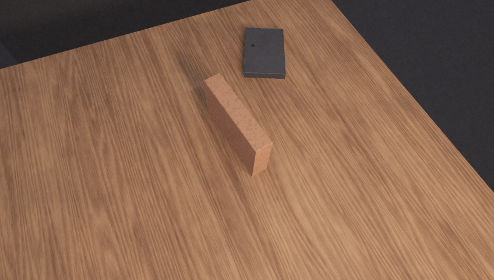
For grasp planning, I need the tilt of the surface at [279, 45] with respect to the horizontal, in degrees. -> 0
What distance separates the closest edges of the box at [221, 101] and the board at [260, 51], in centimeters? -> 5.9
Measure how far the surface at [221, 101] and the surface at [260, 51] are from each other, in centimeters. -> 15.1
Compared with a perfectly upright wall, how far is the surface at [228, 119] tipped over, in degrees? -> 1
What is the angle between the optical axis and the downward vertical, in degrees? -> 28
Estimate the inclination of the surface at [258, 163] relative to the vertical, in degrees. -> 0
